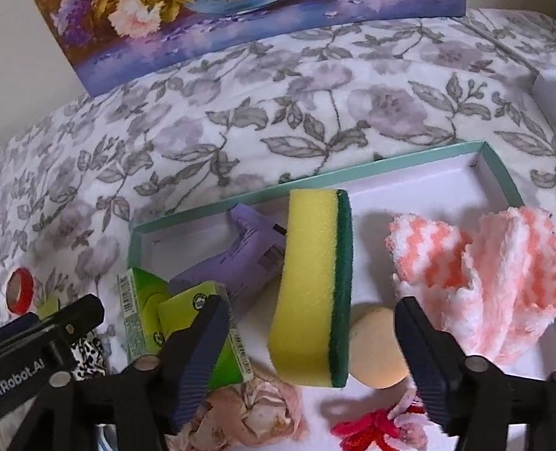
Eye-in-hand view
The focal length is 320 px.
In camera coordinates, pixel (71,265) has a depth of 29.9 cm.
In camera coordinates, pixel (477,272) has a depth of 14.3 cm.
In camera coordinates, pixel (144,45) has a depth of 37.9 cm.
In camera coordinates, pixel (261,249) has a depth of 21.0 cm.
In camera coordinates, pixel (184,230) has a depth of 25.9 cm.
